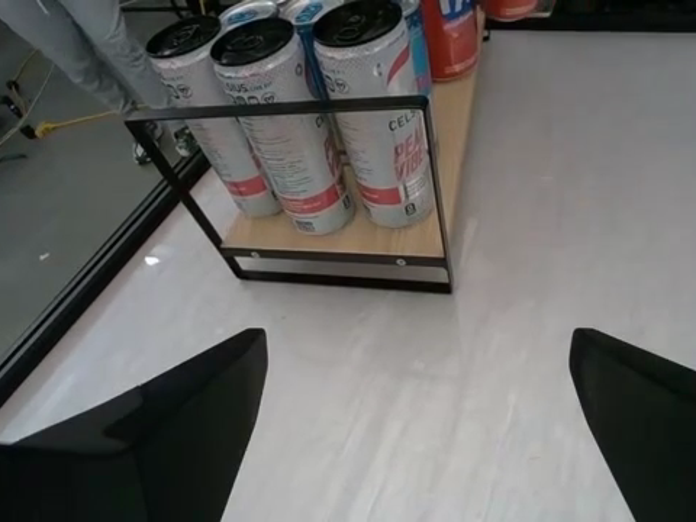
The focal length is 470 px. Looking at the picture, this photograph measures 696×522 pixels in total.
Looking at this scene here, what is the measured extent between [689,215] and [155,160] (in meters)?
0.414

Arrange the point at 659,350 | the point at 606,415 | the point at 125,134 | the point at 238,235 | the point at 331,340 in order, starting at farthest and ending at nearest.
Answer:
the point at 125,134, the point at 238,235, the point at 331,340, the point at 659,350, the point at 606,415

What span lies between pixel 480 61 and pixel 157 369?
49.4 centimetres

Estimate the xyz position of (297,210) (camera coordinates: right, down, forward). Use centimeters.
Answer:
(-3.8, -3.9, 36.5)

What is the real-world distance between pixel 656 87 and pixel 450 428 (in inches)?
16.14

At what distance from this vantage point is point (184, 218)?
0.522m

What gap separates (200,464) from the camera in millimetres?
76

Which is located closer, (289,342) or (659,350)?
(659,350)

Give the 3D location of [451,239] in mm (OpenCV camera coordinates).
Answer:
(91, -18, 409)

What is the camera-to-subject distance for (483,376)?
328 millimetres

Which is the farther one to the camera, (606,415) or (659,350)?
(659,350)

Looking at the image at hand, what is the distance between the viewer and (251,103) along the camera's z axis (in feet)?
0.951

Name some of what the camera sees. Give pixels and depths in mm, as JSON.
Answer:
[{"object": "shelf", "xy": [340, 253], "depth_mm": 374}]

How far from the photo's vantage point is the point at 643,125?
43.7 cm

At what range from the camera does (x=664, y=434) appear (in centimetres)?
7.2

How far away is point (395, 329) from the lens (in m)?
0.370

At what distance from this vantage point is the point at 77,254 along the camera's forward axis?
6.615 feet
